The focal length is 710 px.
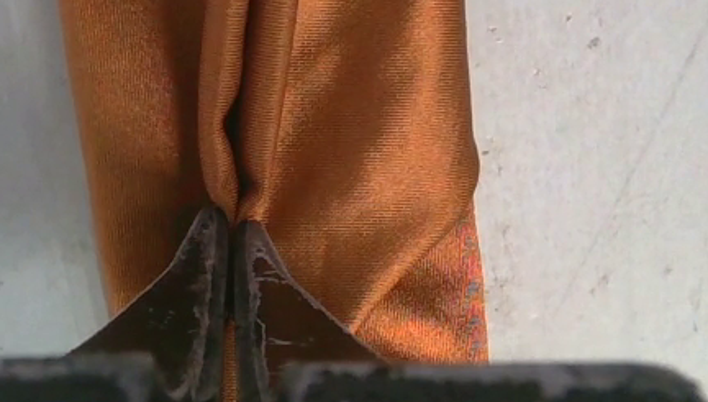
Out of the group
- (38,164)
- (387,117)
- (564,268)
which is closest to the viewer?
(38,164)

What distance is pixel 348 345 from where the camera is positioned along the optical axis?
3.33 inches

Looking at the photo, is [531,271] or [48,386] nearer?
[48,386]

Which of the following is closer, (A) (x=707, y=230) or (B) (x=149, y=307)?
(B) (x=149, y=307)

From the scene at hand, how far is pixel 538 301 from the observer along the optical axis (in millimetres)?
209

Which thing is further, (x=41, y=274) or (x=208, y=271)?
(x=41, y=274)

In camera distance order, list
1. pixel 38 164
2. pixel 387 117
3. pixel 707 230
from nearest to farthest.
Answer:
pixel 38 164, pixel 387 117, pixel 707 230

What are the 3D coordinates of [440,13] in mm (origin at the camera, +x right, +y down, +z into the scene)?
(18, -41, 158)

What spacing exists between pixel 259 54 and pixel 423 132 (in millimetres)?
42

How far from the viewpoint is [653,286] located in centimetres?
23.0

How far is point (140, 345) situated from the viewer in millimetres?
81

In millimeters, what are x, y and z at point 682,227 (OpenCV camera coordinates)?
(98, 7, 232)

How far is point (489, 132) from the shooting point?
18.8 cm

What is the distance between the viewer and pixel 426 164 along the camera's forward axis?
0.529 feet

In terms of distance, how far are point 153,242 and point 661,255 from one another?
160mm

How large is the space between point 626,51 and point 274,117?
11.4 cm

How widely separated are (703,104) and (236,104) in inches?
6.03

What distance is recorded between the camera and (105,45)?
127 mm

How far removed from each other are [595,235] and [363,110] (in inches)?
3.71

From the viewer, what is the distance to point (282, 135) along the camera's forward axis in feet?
0.489

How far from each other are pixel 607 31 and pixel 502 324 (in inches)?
3.32

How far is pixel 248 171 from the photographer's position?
0.463 feet

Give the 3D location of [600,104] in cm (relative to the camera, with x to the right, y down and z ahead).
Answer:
(6.7, -2.7, 20.5)
